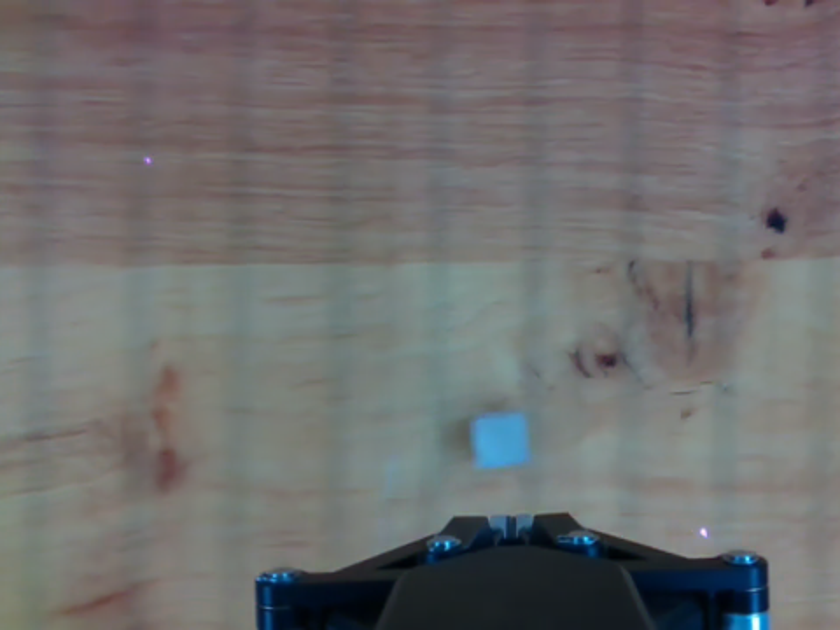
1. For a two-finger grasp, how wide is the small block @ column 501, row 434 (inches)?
0.8 inches
